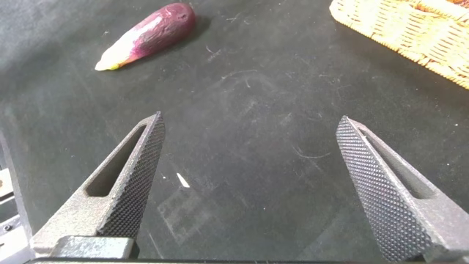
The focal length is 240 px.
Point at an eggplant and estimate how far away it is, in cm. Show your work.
Pixel: (168, 25)
Edge pixels: (136, 25), (151, 53)
Apparent span = √((151 - 136)² + (53 - 25)²) = 32 px
Actual span ≈ 4.2 cm
Depth = focal length × actual span / apparent span = 240 × 4.2 / 32 = 31.5 cm
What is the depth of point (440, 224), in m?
0.069
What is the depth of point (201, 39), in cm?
33.6
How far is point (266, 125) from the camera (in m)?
0.264
